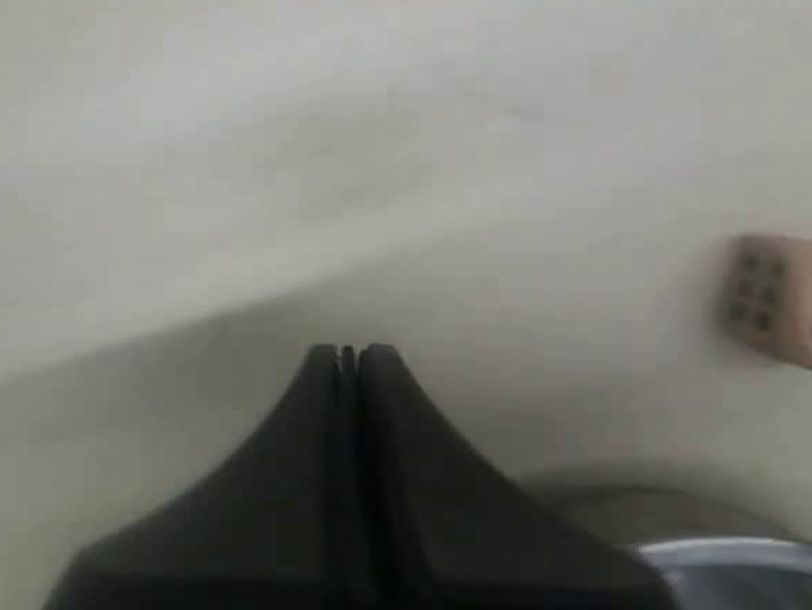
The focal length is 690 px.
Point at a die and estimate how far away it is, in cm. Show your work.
Pixel: (763, 297)
Edge pixels: (763, 235), (763, 356)
Span in pixels = 356 - 235 = 121 px
Real span: about 3.1 cm
Distance from the camera = focal length * real span / span in pixels = 690 * 3.1 / 121 = 17.7 cm
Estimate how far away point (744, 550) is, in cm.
15.2
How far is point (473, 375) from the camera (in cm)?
18.9
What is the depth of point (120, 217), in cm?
18.4
